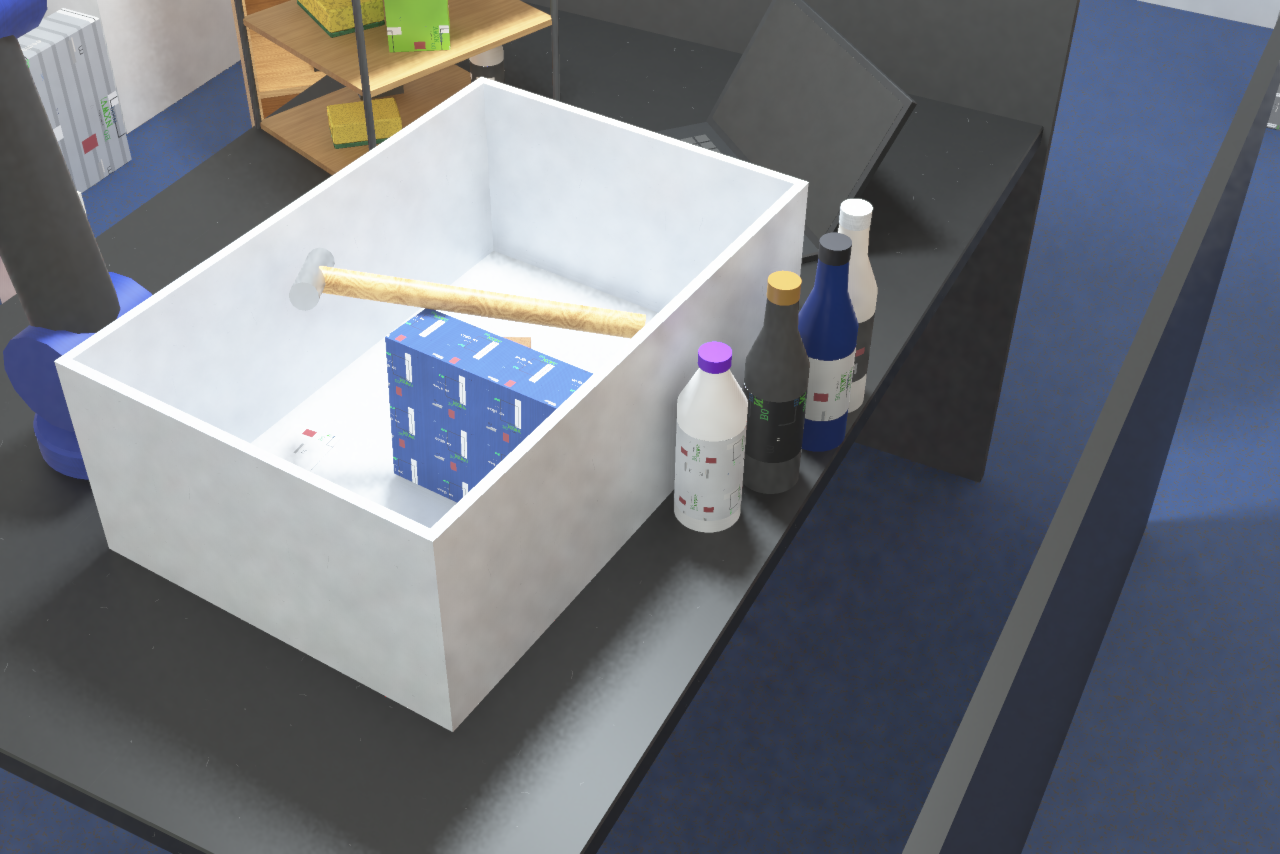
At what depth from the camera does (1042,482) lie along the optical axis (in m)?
2.485

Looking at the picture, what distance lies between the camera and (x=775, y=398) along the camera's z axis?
1446mm

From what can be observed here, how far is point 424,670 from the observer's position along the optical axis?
126.7 cm

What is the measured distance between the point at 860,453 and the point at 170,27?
5.860 feet

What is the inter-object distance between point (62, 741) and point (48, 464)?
35.3 cm

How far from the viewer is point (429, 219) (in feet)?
5.576

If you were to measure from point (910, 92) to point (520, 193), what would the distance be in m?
0.661

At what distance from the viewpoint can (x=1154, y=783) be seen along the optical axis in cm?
204.1

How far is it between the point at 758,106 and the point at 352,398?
0.675 m

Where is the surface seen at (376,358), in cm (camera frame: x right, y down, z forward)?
(-28.2, -7.3, 167.6)

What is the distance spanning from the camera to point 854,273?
4.977 feet

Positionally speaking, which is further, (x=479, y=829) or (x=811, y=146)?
(x=811, y=146)

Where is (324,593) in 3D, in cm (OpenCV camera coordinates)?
(-25.9, 13.7, 128.5)

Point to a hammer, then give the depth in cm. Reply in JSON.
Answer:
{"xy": [453, 299], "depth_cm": 146.0}

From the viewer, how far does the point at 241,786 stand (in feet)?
4.113

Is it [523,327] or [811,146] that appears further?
[811,146]

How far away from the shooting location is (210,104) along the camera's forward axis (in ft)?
11.130

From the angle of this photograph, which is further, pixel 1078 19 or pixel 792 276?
pixel 1078 19
